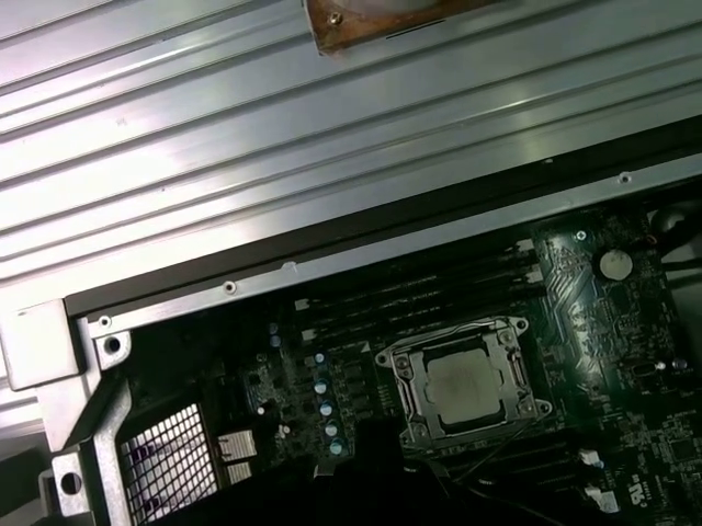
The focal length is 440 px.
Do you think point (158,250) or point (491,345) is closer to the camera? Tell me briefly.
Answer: Point (491,345) is in front.
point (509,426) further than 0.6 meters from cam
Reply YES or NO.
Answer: NO
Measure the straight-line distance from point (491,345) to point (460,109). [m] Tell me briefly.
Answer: Roughly 0.170 meters.
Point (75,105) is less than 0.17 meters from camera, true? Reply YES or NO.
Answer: NO
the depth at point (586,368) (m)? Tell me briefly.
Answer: Roughly 0.280 meters from the viewpoint.
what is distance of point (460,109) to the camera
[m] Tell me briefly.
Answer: 0.315 meters from the camera.
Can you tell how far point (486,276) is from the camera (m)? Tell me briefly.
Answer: About 0.287 meters from the camera.
